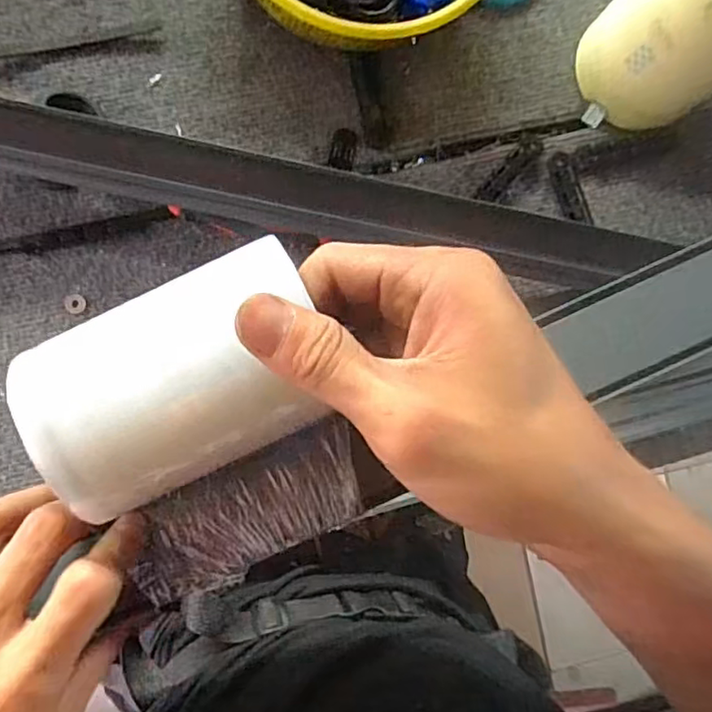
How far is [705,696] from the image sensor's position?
0.25m

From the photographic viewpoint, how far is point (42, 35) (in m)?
0.41

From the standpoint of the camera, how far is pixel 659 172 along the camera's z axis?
1.596 feet

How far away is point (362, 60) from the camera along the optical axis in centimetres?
44.2

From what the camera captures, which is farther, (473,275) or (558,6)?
(558,6)

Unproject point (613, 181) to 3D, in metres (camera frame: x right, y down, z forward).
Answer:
(0.182, -0.126, 0.479)

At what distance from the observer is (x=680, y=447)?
1.594 feet

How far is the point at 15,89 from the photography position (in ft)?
1.30

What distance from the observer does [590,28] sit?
471mm

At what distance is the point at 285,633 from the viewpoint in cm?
35.6

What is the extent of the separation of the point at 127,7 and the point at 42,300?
8.21 inches

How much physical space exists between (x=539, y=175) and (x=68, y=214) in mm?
331

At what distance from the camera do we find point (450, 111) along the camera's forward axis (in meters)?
0.46

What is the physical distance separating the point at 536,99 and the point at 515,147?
0.04m

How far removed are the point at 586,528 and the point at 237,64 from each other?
0.38 meters

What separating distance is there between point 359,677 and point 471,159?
1.156 feet

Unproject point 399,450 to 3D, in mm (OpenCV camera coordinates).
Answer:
(11, 27, 177)

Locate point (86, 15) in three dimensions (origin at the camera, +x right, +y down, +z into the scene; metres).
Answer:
(-0.186, -0.231, 0.412)

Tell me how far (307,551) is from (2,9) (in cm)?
42.4
